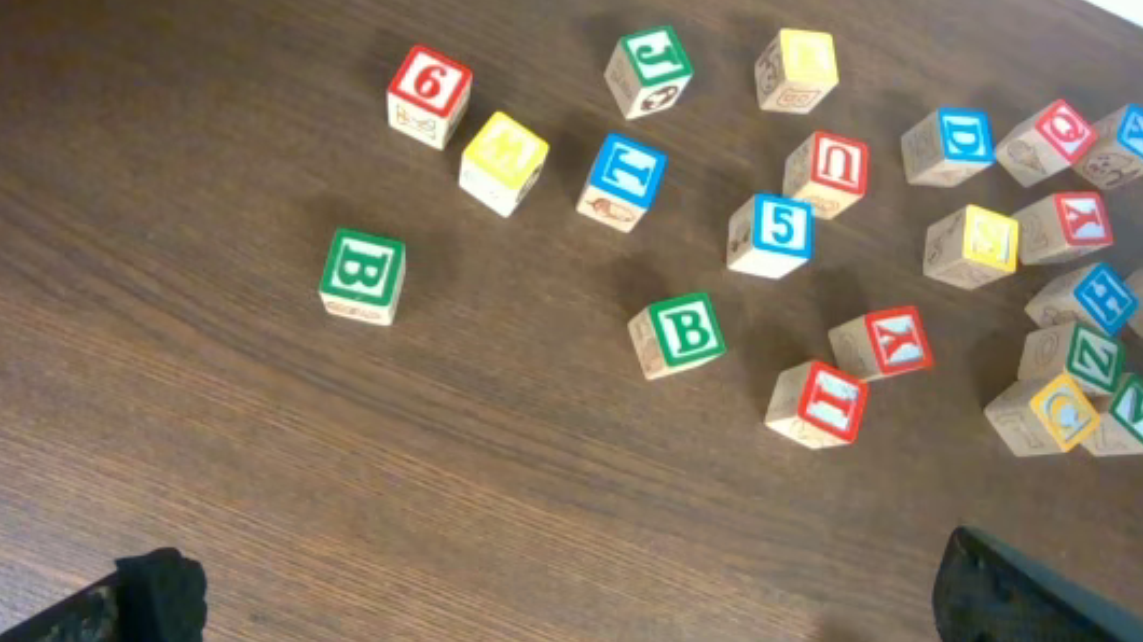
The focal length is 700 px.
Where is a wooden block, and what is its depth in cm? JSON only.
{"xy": [971, 238], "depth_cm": 35.7}
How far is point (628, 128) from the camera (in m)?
0.374
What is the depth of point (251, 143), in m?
0.335
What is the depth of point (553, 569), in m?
0.311
